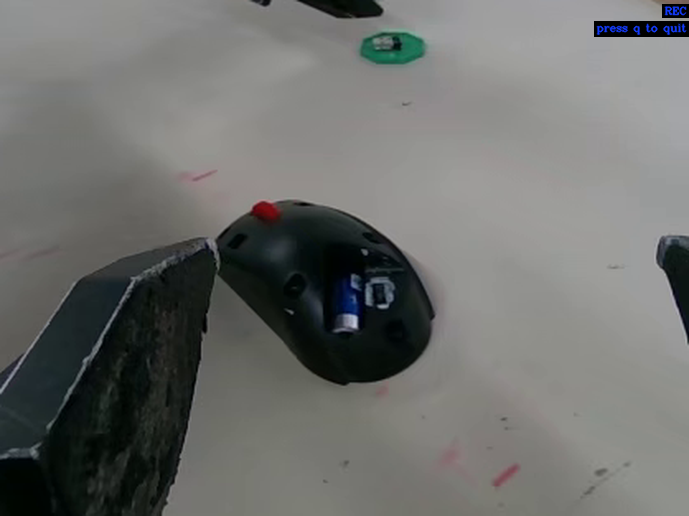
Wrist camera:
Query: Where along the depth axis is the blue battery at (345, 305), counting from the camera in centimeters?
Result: Approx. 24.4 centimetres.
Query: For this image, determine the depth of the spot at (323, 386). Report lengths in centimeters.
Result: Approx. 24.3 centimetres.
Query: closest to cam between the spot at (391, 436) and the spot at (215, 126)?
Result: The spot at (391, 436).
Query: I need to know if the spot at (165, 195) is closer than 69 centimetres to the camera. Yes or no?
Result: Yes.
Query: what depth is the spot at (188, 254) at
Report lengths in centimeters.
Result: Approx. 9.2 centimetres.
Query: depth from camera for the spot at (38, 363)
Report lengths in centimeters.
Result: Approx. 6.4 centimetres.
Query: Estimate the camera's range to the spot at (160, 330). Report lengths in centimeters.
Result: Approx. 8.0 centimetres.
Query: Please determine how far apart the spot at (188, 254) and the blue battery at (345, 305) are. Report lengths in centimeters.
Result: Approx. 15.5 centimetres.
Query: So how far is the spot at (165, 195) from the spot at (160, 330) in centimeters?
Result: Approx. 27.2 centimetres.
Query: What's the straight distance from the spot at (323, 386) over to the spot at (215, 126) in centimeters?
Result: Approx. 20.6 centimetres.
